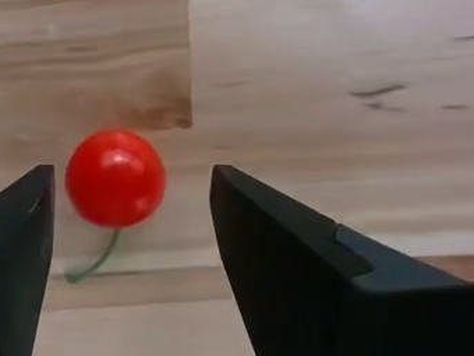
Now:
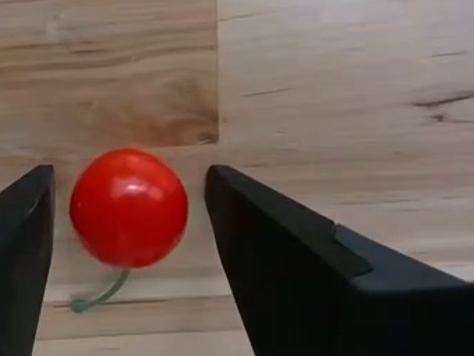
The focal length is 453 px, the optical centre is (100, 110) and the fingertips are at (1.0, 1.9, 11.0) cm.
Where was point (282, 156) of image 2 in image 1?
[247, 139]
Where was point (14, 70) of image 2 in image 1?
[18, 64]
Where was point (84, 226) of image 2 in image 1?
[76, 195]
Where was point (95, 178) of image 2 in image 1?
[86, 153]
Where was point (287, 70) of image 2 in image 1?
[248, 65]
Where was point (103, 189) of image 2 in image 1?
[93, 163]
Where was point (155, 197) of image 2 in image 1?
[137, 167]
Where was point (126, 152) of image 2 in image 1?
[112, 133]
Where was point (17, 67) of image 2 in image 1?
[21, 62]
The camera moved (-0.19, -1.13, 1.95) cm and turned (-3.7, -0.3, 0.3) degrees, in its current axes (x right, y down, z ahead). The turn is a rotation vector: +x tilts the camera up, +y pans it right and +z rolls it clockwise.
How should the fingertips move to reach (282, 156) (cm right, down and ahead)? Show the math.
Same point in image 1: (247, 139)
Lens distortion: small
Corrected for the turn = (247, 139) rotated by (3.7, 0.3, -0.3) degrees = (249, 109)
Shift in y = 109 - 156 = -47 px
Pixels from centre = 109 - 110 = -1 px
Depth = (focal length × move down - pixels from centre × move ahead) / shift = (453 × (-1.13) - (-1) × 1.95) / (-47) = (-511.89 - (-1.95)) / (-47) = -509.94 / (-47) = 10.8 cm
Right of the camera = (x - centre x) × depth / focal length = (282 - 100) × 10.8 / 453 = 4.3 cm
Down from the camera = (y - centre y) × depth / focal length = (156 - 110) × 10.8 / 453 = 1.1 cm
From the fingertips = (right, down, depth) - fingertips = (4.3, 1.1, 10.8) - (1.0, 1.9, 11.0) = (3.3, -0.8, -0.2) cm
Between the fingers? maybe
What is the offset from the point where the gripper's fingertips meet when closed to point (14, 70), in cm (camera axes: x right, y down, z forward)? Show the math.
Same point in image 1: (18, 64)
Lens distortion: small
Corrected for the turn = (18, 64) rotated by (3.7, 0.3, -0.3) degrees = (19, 35)
Shift in y = 35 - 70 = -35 px
Pixels from centre = 35 - 110 = -75 px
Depth = (focal length × move down - pixels from centre × move ahead) / shift = (453 × (-1.13) - (-75) × 1.95) / (-35) = (-511.89 - (-146.25)) / (-35) = -365.64 / (-35) = 10.4 cm
Right of the camera = (x - centre x) × depth / focal length = (14 - 100) × 10.4 / 453 = -2.0 cm
Down from the camera = (y - centre y) × depth / focal length = (70 - 110) × 10.4 / 453 = -0.9 cm
From the fingertips = (right, down, depth) - fingertips = (-2.0, -0.9, 10.4) - (1.0, 1.9, 11.0) = (-3.0, -2.8, -0.6) cm
Between the fingers? no
